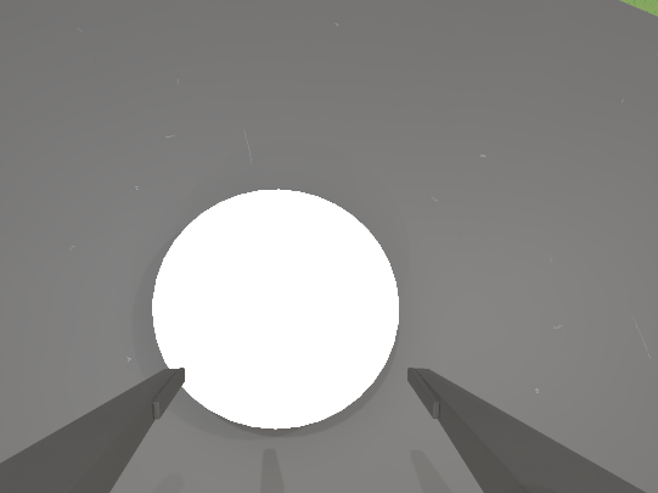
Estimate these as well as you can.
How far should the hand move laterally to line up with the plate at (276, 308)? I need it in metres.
0.012 metres left
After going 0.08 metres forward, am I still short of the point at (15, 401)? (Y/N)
Y
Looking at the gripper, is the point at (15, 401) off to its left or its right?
Left
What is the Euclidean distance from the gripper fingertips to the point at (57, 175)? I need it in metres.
0.240 metres
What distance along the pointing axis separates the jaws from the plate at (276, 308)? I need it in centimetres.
13.1 centimetres
